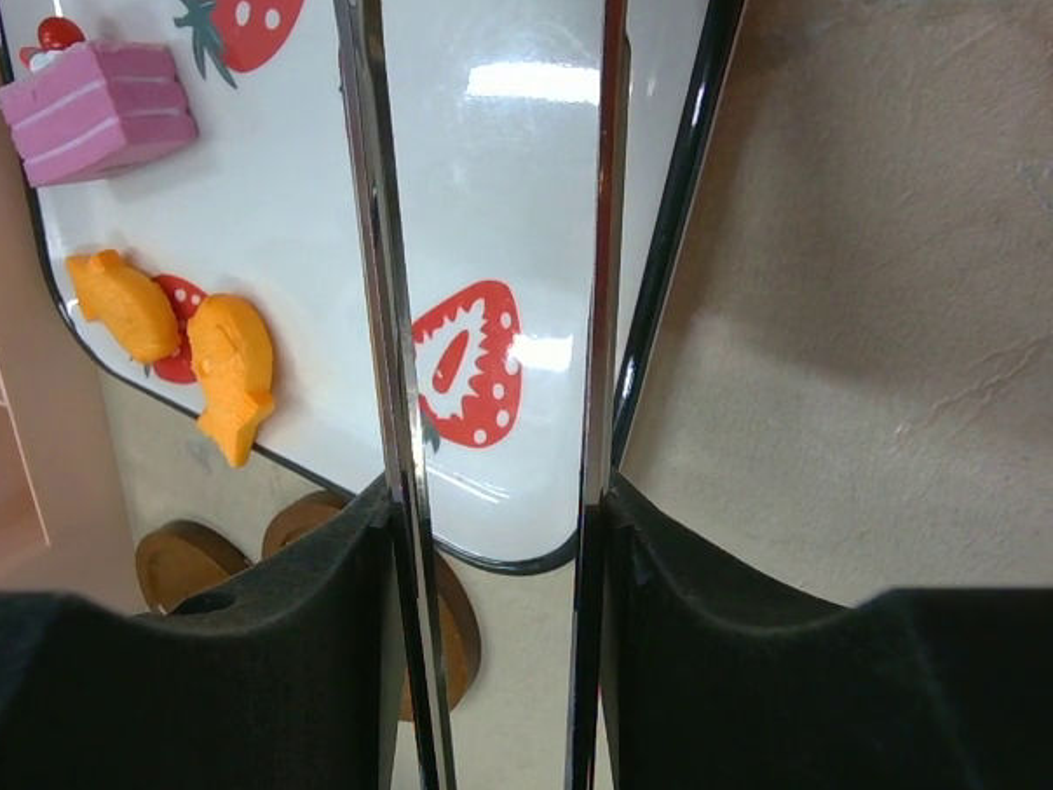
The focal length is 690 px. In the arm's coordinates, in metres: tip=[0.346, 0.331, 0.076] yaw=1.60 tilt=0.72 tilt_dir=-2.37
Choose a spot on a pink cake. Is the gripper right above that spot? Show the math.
Pink cake: pixel (105, 110)
Where the gripper would land: (608, 384)
Offset right in the image ≈ -0.160 m
Offset up in the image ≈ 0.075 m
Image right, in the arm's axes = (cos(yaw), sin(yaw)) = (cos(1.60), sin(1.60)) = (-0.029, 1.000)
Image up, in the arm's axes = (-sin(yaw), cos(yaw)) = (-1.000, -0.029)
Move = offset right × image right + offset up × image up = -0.160 × (-0.029, 1.000) + 0.075 × (-1.000, -0.029) = (-0.070, -0.162) m
Goal = tip + move = (0.346, 0.331) + (-0.070, -0.162) = (0.276, 0.169) m
Length of the move = √((-0.070)² + (-0.162)²) = 0.176 m
Lined up (within 0.02 m)? 0.176 ≥ 0.02, so no
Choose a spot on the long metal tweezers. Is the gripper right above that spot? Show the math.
Long metal tweezers: pixel (377, 196)
Where the gripper would land: (608, 384)
Offset right in the image ≈ 0.004 m
Offset up in the image ≈ 0.061 m
Image right, in the arm's axes = (cos(yaw), sin(yaw)) = (cos(1.60), sin(1.60)) = (-0.029, 1.000)
Image up, in the arm's axes = (-sin(yaw), cos(yaw)) = (-1.000, -0.029)
Move = offset right × image right + offset up × image up = 0.004 × (-0.029, 1.000) + 0.061 × (-1.000, -0.029) = (-0.061, 0.002) m
Goal = tip + move = (0.346, 0.331) + (-0.061, 0.002) = (0.285, 0.333) m
Length of the move = √((-0.061)² + 0.002²) = 0.061 m
Lined up (within 0.02 m)? 0.061 ≥ 0.02, so no
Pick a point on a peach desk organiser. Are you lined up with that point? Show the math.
Peach desk organiser: pixel (32, 511)
Where the gripper would land: (608, 384)
Offset right in the image ≈ -0.310 m
Offset up in the image ≈ -0.120 m
Image right, in the arm's axes = (cos(yaw), sin(yaw)) = (cos(1.60), sin(1.60)) = (-0.029, 1.000)
Image up, in the arm's axes = (-sin(yaw), cos(yaw)) = (-1.000, -0.029)
Move = offset right × image right + offset up × image up = -0.310 × (-0.029, 1.000) + (-0.120) × (-1.000, -0.029) = (0.129, -0.307) m
Goal = tip + move = (0.346, 0.331) + (0.129, -0.307) = (0.475, 0.024) m
Length of the move = √(0.129² + (-0.307)²) = 0.333 m
Lined up (within 0.02 m)? 0.333 ≥ 0.02, so no
